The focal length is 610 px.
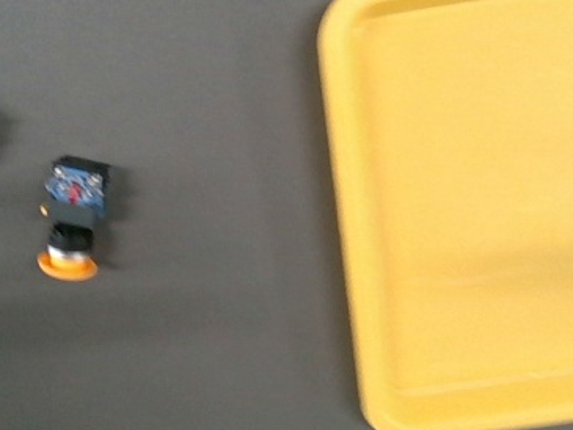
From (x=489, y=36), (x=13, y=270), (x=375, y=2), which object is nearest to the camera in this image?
(x=375, y=2)

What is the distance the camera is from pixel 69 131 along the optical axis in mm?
405

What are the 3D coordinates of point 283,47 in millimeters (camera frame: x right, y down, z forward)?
(-3, -106, 392)

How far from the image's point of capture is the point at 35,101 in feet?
1.304

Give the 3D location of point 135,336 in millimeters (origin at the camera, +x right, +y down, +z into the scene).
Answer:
(-116, 94, 457)

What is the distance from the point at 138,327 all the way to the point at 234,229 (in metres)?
0.109

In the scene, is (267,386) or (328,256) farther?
(267,386)

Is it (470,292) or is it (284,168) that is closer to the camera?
(284,168)

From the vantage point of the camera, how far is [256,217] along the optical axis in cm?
43.0

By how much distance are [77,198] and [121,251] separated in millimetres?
60

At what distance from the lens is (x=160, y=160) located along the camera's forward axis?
414mm

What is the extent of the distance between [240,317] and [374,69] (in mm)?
201

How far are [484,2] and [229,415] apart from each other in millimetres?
351

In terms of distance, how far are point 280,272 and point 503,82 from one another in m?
0.196

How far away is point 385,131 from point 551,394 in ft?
0.808

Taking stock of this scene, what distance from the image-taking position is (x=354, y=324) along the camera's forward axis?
0.431 metres

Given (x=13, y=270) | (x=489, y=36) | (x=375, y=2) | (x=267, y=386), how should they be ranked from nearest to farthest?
(x=375, y=2) < (x=489, y=36) < (x=13, y=270) < (x=267, y=386)

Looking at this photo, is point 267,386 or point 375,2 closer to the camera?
point 375,2

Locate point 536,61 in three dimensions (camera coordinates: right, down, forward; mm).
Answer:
(158, -97, 401)

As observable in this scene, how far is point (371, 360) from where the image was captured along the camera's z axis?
17.43 inches

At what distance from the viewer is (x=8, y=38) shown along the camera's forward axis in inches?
15.10

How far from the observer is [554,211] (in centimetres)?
43.6

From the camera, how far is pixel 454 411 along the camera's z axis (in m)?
0.469
